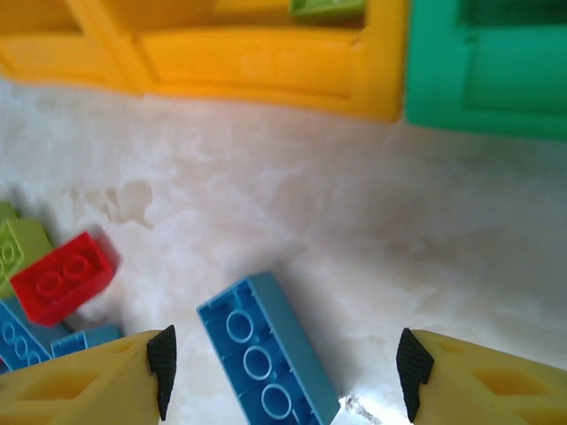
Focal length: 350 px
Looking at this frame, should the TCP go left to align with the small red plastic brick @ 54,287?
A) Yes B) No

A

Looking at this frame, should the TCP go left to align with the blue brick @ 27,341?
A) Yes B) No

A

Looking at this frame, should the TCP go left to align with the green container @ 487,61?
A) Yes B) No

B

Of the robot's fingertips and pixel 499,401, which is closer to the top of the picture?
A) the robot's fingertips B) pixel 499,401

A

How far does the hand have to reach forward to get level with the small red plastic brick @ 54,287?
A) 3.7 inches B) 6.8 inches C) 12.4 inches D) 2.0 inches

A

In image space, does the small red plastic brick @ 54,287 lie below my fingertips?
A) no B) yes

A

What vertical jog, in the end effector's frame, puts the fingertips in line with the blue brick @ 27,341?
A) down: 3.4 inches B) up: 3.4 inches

A

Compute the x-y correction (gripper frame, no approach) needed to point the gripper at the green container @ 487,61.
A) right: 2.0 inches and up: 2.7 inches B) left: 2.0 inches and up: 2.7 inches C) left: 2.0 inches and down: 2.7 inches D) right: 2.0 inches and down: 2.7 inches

A

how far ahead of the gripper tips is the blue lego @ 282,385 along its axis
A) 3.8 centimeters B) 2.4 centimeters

B

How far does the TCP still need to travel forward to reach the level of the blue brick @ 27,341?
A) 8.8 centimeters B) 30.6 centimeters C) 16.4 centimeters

A

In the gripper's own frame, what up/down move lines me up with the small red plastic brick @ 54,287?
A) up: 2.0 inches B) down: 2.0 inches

B

